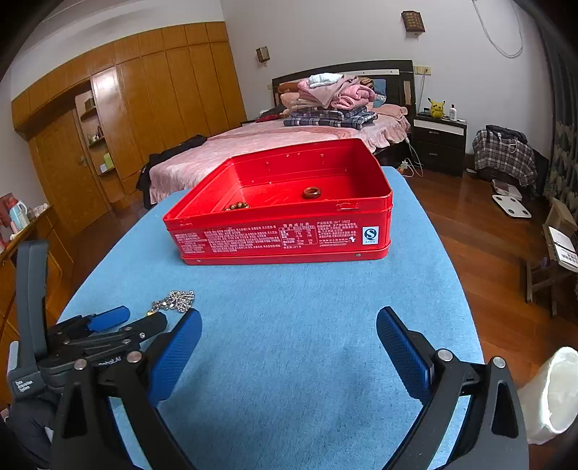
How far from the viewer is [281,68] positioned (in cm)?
229.6

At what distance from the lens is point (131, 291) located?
0.782 feet

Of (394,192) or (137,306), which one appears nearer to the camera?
(137,306)

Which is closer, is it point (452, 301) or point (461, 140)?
point (452, 301)

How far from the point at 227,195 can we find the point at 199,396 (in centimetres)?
32.3

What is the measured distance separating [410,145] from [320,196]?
175.0 centimetres

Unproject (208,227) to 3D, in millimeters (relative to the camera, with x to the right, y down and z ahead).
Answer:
(-81, -20, 213)

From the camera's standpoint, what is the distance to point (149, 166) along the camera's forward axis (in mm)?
1483

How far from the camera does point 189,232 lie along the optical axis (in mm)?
222

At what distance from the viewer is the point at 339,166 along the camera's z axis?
14.57 inches

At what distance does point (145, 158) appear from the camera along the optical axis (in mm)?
2431

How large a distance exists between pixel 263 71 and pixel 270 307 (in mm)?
3529

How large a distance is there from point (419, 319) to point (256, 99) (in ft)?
12.252

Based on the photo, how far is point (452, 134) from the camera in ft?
4.051

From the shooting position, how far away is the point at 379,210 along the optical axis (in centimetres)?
17.3

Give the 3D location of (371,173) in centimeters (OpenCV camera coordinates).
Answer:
(10.5, -9.3, 25.7)

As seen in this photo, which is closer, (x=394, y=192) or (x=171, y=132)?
(x=394, y=192)

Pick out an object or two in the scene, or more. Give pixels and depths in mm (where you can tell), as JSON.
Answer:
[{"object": "brown ring", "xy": [311, 192]}, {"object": "red tin box", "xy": [282, 231], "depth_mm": 203}, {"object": "silver chain", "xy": [175, 300]}]
